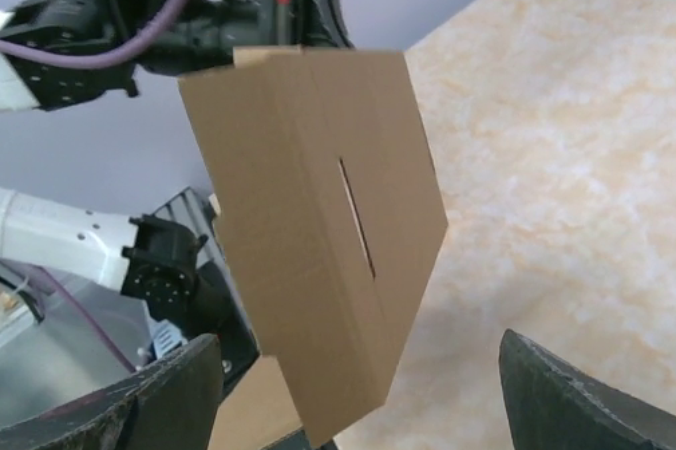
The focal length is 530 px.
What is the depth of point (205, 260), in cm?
71.3
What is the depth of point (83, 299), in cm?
79.7
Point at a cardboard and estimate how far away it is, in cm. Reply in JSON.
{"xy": [331, 222], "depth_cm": 17.9}
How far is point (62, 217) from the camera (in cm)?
49.8
